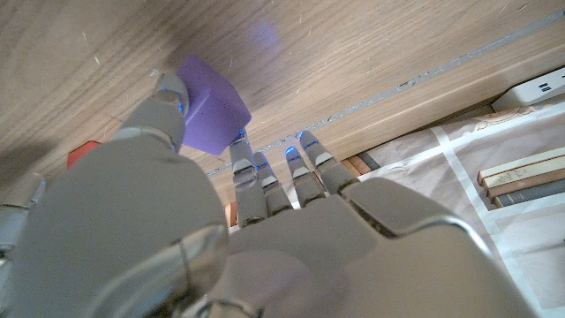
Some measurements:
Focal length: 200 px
Input: What's the distance from my viewpoint to point (267, 100)? I need it in cm.
Output: 23.4
Input: between the purple block at (212, 115) and the wooden table at (354, 53) which is further from camera
Output: wooden table
Input: For this photo, is point (315, 51) or point (376, 123) closer to the camera?
Output: point (315, 51)
Input: Depth of point (486, 172) from the viewer? I need it in cm.
Output: 40.5
